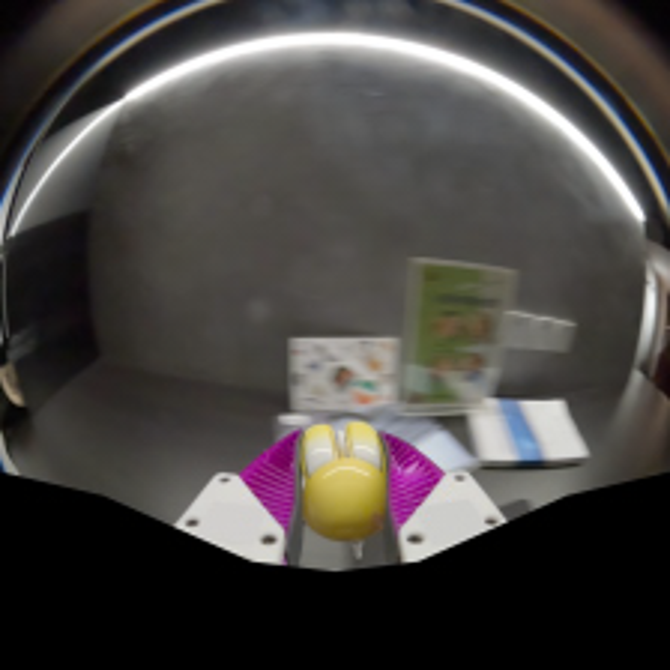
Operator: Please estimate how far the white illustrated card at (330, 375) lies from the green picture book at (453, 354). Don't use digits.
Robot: Ten inches.
